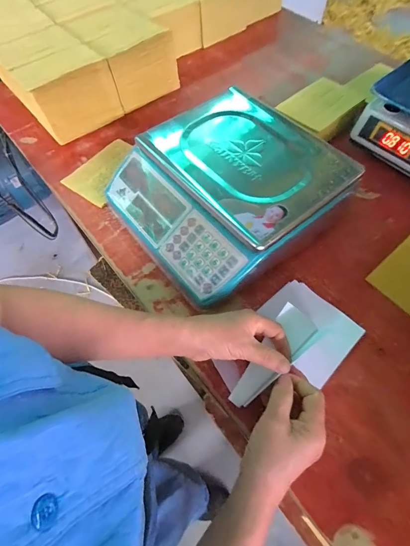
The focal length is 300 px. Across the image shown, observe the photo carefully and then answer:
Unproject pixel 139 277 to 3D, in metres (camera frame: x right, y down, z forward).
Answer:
(-0.107, 0.008, 0.482)

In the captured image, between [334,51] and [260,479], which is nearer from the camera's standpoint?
[260,479]

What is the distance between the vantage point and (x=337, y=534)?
1.052 ft

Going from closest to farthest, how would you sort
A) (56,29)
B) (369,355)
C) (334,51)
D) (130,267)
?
(369,355) < (130,267) < (56,29) < (334,51)

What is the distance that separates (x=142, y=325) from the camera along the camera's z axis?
337mm

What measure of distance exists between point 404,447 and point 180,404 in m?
0.941

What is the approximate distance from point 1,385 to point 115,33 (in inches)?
30.65

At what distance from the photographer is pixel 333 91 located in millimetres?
626

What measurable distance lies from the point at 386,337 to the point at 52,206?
1498 mm

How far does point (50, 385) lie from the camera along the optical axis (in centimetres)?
20.7

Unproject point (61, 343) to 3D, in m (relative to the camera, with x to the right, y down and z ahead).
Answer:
(-0.155, 0.077, 0.320)

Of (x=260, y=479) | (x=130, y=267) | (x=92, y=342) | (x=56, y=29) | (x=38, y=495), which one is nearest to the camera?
(x=38, y=495)

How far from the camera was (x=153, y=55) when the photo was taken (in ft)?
2.046

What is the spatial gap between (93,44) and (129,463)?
2.624ft

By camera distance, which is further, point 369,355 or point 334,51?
point 334,51

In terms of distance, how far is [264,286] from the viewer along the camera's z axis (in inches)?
18.06

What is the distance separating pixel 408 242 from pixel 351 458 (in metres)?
0.283

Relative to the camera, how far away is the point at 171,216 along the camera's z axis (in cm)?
46.1

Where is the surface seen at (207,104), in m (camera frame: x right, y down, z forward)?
(0.005, -0.284, 0.497)

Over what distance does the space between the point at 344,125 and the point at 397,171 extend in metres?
0.138

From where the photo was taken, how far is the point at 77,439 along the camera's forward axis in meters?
0.191

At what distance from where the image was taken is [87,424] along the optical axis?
0.653 feet

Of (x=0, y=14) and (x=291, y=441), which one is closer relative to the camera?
(x=291, y=441)
